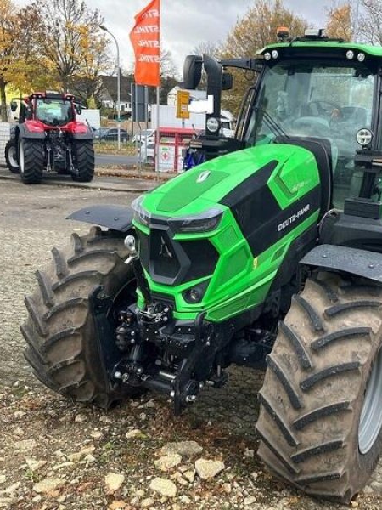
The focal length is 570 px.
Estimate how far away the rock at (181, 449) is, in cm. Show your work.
Edges: (161, 447), (202, 449)
Real size ≈ 24.1 cm
Size in the image = √((202 - 161)² + (449 - 447)²) = 41 px
Depth = focal length · real size / size in the image = 570 · 24.1 / 41 = 335.0 cm
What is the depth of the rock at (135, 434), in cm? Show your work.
Edges: (125, 437), (144, 435)
Real size ≈ 11.6 cm
Size in the image = √((144 - 125)² + (437 - 435)²) = 19 px
Depth = focal length · real size / size in the image = 570 · 11.6 / 19 = 348.0 cm
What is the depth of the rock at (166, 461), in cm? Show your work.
Edges: (156, 468), (180, 455)
Real size ≈ 15.6 cm
Size in the image = √((180 - 156)² + (468 - 455)²) = 27 px
Depth = focal length · real size / size in the image = 570 · 15.6 / 27 = 329.3 cm
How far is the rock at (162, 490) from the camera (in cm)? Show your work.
Edges: (155, 477), (172, 498)
Real size ≈ 14.4 cm
Size in the image = √((172 - 155)² + (498 - 477)²) = 27 px
Depth = focal length · real size / size in the image = 570 · 14.4 / 27 = 304.0 cm
